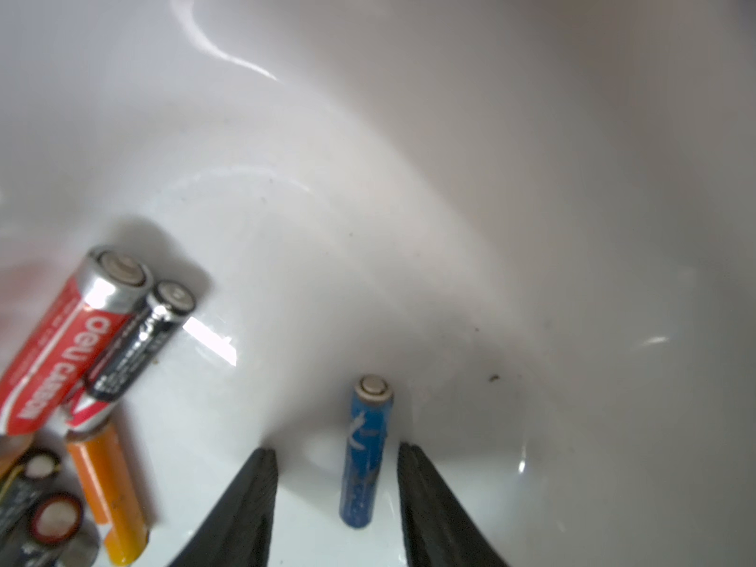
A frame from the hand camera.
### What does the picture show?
A gripper's two black fingers are on either side of a blue battery on a glossy white surface, with more batteries off to the left.

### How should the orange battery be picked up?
Grip it gently across its sides, taking care not to knock the batteries next to it.

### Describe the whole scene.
Several batteries lie on a shiny, curved white surface that looks like the inside of a basin or bowl. A group with red, black and orange ones sits at the left, while a blue one lies apart from them. Two dark gripper fingers reach in from the bottom, on either side of the blue one.

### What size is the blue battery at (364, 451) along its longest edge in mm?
44mm

